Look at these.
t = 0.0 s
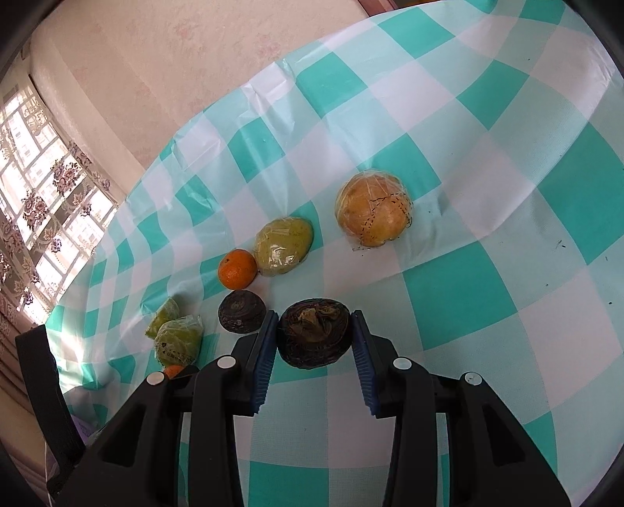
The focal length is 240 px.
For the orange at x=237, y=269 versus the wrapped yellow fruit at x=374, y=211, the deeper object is the orange.
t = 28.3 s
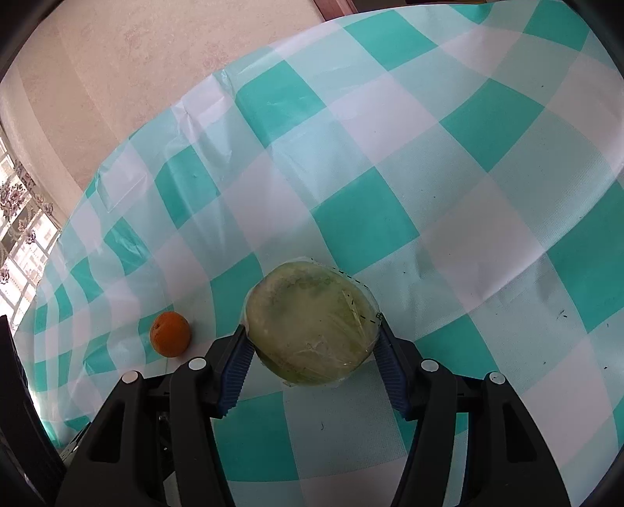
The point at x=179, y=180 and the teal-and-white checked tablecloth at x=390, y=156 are 0.174 m apart.
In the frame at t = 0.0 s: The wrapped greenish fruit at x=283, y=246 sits 0.208 m from the camera.
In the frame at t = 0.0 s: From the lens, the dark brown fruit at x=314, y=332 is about 0.106 m away.
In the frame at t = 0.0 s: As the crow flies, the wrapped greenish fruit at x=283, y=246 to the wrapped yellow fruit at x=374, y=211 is 0.087 m.
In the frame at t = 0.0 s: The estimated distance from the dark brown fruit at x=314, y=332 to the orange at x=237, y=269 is 0.136 m.
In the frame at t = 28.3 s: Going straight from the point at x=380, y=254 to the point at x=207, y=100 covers 0.187 m.
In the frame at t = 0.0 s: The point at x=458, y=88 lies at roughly 0.135 m from the camera.
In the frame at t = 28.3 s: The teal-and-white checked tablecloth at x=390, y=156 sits 0.145 m from the camera.
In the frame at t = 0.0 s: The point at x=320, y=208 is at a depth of 0.230 m.
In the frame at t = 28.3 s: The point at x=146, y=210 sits 0.190 m from the camera.
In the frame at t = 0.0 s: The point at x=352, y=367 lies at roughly 0.125 m from the camera.
